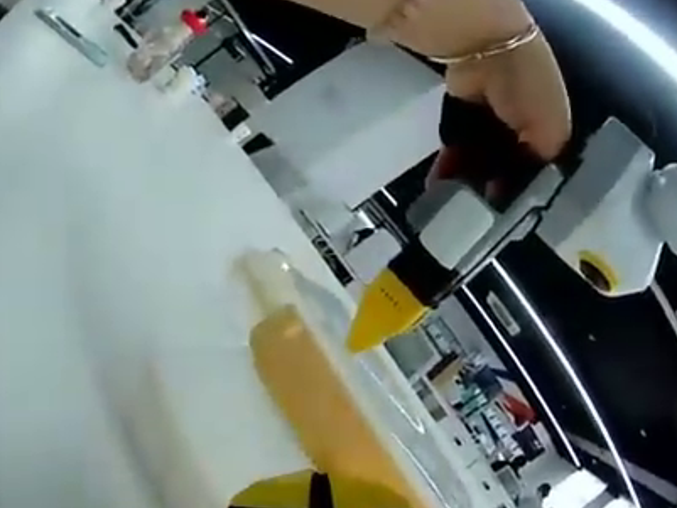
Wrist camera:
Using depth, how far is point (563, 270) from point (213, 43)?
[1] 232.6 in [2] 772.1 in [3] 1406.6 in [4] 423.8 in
[1]
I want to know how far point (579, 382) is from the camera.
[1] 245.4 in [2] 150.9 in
[2]
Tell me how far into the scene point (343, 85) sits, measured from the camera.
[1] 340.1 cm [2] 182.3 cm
[1]
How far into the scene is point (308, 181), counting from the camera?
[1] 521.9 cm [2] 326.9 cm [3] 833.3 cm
[2]
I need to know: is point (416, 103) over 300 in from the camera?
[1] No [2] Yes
[1]
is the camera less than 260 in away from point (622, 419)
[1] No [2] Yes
[2]
